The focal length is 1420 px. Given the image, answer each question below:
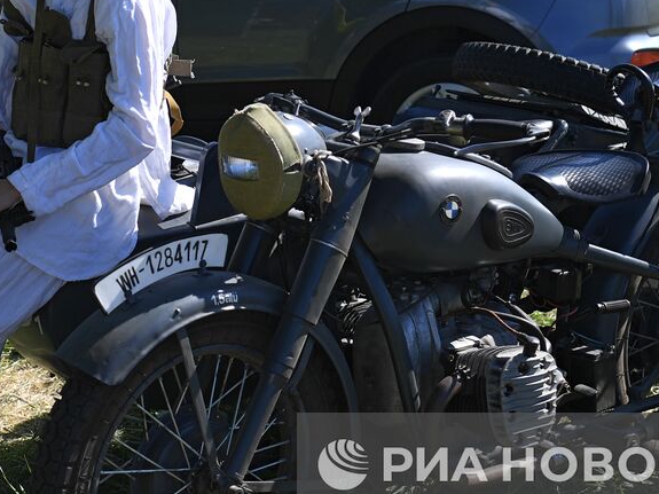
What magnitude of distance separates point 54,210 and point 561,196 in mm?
1279

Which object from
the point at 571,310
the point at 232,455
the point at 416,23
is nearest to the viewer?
the point at 232,455

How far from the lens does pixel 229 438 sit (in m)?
3.24

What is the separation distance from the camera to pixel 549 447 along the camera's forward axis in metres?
3.56

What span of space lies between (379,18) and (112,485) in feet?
11.6

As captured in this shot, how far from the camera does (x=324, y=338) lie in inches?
128

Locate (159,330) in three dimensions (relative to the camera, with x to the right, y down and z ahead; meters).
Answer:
(-0.36, 0.18, 3.02)

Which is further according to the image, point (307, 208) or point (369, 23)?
point (369, 23)

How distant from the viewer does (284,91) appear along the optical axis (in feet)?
21.6

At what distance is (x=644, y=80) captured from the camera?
12.7 feet

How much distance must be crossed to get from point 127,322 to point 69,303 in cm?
44

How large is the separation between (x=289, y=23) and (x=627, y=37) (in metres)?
1.52

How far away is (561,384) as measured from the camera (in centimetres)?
356

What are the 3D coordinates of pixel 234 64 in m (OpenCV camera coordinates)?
(-0.44, -0.85, 6.57)

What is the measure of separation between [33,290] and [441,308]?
0.98 meters

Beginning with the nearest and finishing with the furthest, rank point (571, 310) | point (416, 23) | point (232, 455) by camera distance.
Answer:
point (232, 455), point (571, 310), point (416, 23)

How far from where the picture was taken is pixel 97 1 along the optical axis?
3.29 m

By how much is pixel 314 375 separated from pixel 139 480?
1.52ft

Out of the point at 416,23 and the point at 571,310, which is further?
the point at 416,23

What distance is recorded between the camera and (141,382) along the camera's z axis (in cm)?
307

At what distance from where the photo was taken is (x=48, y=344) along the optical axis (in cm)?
349

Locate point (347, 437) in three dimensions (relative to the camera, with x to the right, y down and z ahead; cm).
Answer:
(4, 45, 340)
